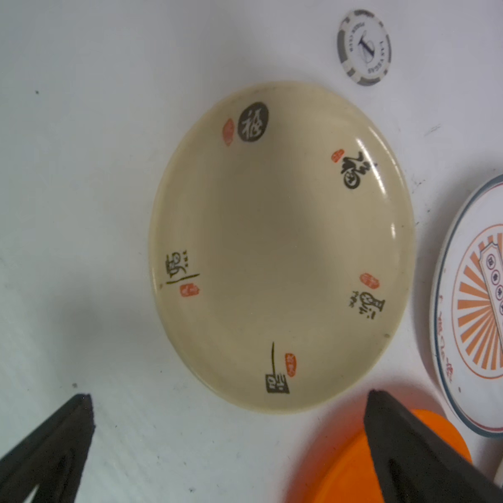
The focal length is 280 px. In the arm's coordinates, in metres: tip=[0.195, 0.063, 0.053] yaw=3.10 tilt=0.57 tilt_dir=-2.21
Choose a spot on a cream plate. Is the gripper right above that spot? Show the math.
Cream plate: at (283, 226)
Going straight down, the gripper lands at: (201, 367)
Error right in the image ≈ 0.050 m
Error up in the image ≈ 0.062 m
Image right, in the arm's axes = (cos(yaw), sin(yaw)) = (cos(3.10), sin(3.10)) = (-0.999, 0.042)
Image up, in the arm's axes = (-sin(yaw), cos(yaw)) = (-0.042, -0.999)
Move = error right × image right + error up × image up = 0.050 × (-0.999, 0.042) + 0.062 × (-0.042, -0.999) = (-0.053, -0.060) m
Target = tip + move = (0.195, 0.063) + (-0.053, -0.060) = (0.142, 0.003) m
Length of the move = √((-0.053)² + (-0.060)²) = 0.080 m
Lined up (within 0.02 m)? 0.080 ≥ 0.02, so no
